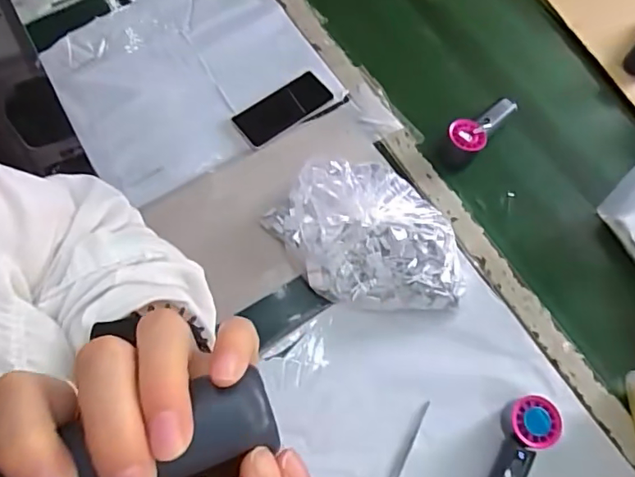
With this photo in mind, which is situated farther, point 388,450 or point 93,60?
point 93,60

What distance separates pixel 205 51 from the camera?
2.799 ft

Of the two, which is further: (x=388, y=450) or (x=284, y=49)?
(x=284, y=49)

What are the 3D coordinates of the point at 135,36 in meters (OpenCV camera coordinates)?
(-0.308, -0.344, 0.863)

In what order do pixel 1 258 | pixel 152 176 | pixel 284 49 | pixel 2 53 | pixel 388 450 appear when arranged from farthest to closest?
pixel 2 53, pixel 284 49, pixel 152 176, pixel 388 450, pixel 1 258

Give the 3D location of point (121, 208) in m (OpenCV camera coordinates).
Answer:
(-0.136, -0.021, 0.360)

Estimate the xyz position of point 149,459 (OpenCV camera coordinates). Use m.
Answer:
(-0.048, 0.063, 0.151)

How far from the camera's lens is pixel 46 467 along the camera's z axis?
5.72 inches

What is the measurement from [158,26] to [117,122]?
200 millimetres

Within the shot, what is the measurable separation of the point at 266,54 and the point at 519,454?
0.698 meters

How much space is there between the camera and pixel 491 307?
0.676 metres

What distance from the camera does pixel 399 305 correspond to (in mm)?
676

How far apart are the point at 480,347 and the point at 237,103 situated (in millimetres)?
515

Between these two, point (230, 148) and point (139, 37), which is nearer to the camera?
point (230, 148)

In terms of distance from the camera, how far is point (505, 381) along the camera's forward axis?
0.651 metres

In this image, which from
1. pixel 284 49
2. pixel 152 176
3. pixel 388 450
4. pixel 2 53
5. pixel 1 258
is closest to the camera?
pixel 1 258

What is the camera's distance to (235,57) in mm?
848

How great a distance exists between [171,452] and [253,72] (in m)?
0.758

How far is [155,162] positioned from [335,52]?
35.2cm

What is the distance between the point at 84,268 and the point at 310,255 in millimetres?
377

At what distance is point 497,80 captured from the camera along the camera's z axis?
1.216 metres

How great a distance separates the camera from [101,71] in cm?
84.2

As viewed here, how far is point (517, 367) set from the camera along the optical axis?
0.652 metres
